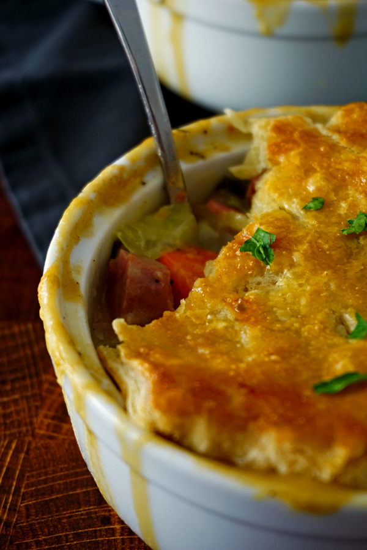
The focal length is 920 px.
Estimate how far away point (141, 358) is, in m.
0.268
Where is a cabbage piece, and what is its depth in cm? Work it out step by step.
Position in the image: (161, 231)
Edges: (122, 243), (196, 221)
Size in pixels = √((196 − 122)² + (243 − 221)²) = 77 px
True size ≈ 2.8 cm
Depth = focal length × true size / size in pixels = 920 × 2.8 / 77 = 33.5 cm
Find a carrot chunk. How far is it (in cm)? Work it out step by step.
Position in the image: (185, 269)
Edges: (174, 305), (196, 247)
Size in pixels = √((196 − 174)² + (305 − 247)²) = 62 px
True size ≈ 2.2 cm
Depth = focal length × true size / size in pixels = 920 × 2.2 / 62 = 32.6 cm
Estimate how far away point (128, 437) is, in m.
0.256
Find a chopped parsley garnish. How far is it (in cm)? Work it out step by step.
Position in the image: (260, 245)
Edges: (254, 233), (270, 264)
Size in pixels = √((270 − 254)² + (264 − 233)²) = 35 px
True size ≈ 1.1 cm
Depth = focal length × true size / size in pixels = 920 × 1.1 / 35 = 28.9 cm
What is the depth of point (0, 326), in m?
0.401
